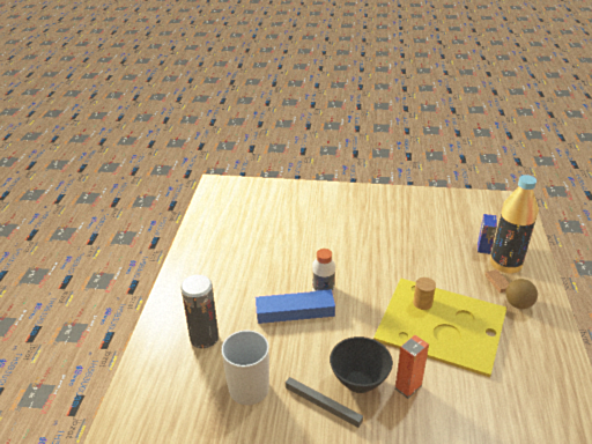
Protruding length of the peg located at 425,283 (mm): 49
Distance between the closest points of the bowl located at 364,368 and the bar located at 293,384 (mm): 27
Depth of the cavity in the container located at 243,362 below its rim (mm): 93
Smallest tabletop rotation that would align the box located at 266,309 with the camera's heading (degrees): 84
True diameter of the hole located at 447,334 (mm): 49
